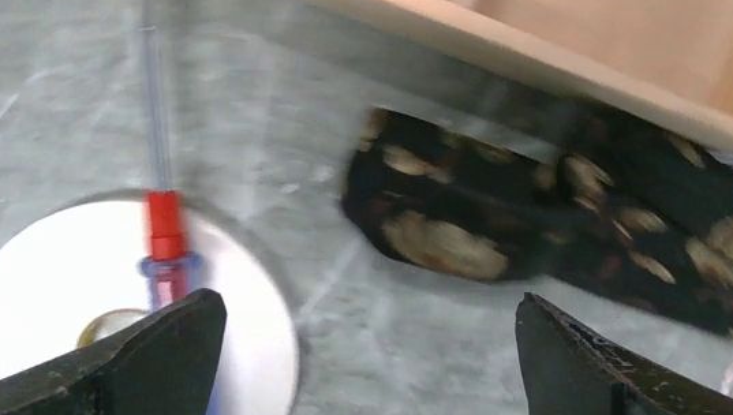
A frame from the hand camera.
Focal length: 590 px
distance camera to the surface at (425, 0): 16.5 centimeters
proximity winner the surface at (115, 361) vs the surface at (219, 58): The surface at (115, 361)
the surface at (67, 182) distance from lens: 21.7 centimeters
depth to the surface at (17, 48): 21.0 centimeters
the surface at (81, 238) depth from viewpoint: 21.1 centimeters
3D dist the surface at (425, 0) to the surface at (138, 60): 10.7 centimeters
the surface at (138, 60) depth from viewpoint: 21.2 centimeters
